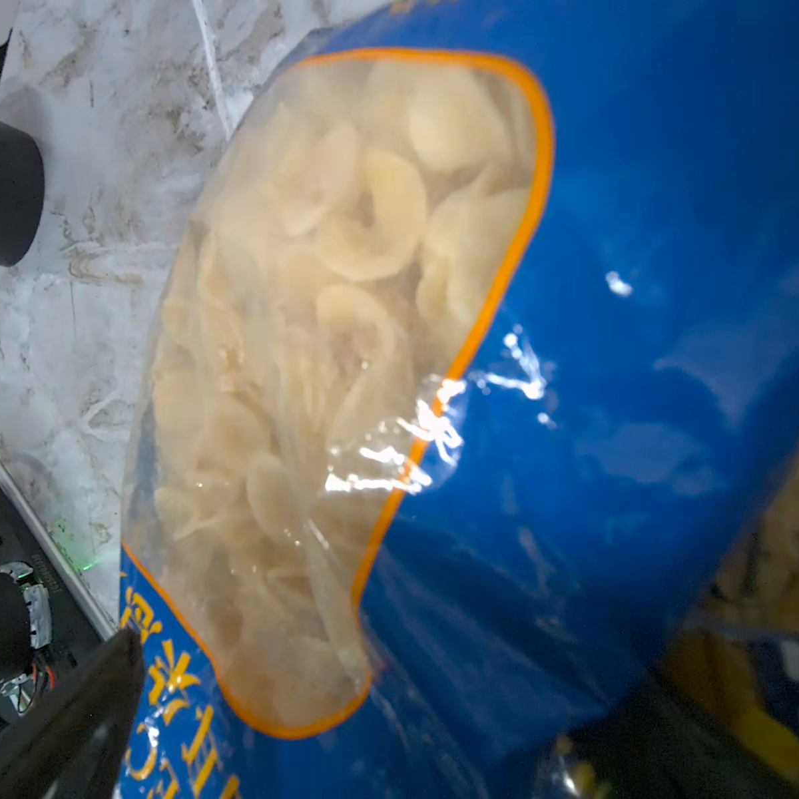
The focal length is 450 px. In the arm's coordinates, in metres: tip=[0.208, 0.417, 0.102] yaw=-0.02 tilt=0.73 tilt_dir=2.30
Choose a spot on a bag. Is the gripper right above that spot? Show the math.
Bag: pixel (558, 245)
Going straight down, the gripper lands at: (477, 551)
Gap right in the picture ≈ 0.043 m
Gap up in the picture ≈ 0.067 m
Picture right, in the arm's axes = (cos(yaw), sin(yaw)) = (cos(-0.02), sin(-0.02)) = (1.000, -0.020)
Picture up, in the arm's axes = (-sin(yaw), cos(yaw)) = (0.020, 1.000)
Move = gap right * picture right + gap up * picture up = 0.043 * (1.000, -0.020) + 0.067 * (0.020, 1.000) = (0.044, 0.066) m
Goal = tip + move = (0.208, 0.417) + (0.044, 0.066) = (0.252, 0.483) m
Length of the move = sqrt(0.044^2 + 0.066^2) = 0.079 m
Lined up (within 0.02 m)? 0.079 >= 0.02, so no
